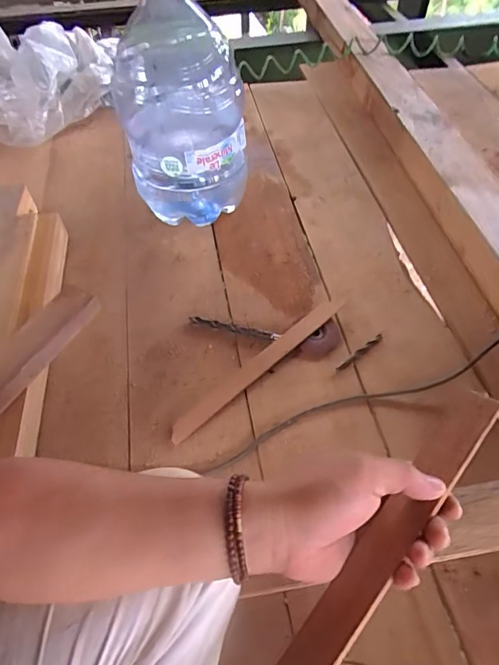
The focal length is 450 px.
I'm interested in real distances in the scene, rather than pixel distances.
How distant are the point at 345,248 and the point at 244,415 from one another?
0.41 metres

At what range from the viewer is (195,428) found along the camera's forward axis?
2.318 ft

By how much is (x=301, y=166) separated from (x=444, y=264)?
410 mm

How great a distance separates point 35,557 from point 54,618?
0.220 feet

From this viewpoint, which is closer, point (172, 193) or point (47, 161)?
point (172, 193)

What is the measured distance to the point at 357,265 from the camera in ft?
2.91

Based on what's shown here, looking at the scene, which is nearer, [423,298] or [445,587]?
[445,587]

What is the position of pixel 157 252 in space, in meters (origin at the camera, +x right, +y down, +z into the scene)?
(-0.195, -0.171, 0.947)

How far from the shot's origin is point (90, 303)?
0.70 metres

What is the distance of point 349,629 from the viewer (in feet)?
0.95

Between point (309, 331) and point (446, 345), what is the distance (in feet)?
0.82

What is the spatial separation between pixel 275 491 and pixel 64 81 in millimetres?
1412

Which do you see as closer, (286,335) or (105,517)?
(105,517)

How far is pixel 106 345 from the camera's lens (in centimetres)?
77.8

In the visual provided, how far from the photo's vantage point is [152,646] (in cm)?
33.0

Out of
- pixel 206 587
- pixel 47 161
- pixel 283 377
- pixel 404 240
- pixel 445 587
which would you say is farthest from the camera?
pixel 47 161

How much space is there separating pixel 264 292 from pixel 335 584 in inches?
24.02

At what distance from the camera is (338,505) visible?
294 mm

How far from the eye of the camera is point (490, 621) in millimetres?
563

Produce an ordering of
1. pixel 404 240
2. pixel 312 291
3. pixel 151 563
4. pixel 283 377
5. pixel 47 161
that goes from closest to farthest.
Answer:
pixel 151 563, pixel 283 377, pixel 312 291, pixel 404 240, pixel 47 161

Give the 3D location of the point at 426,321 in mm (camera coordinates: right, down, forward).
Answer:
(331, -22, 842)

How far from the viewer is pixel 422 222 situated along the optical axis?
0.97 metres

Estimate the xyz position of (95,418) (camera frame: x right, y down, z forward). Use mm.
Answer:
(-246, 136, 715)
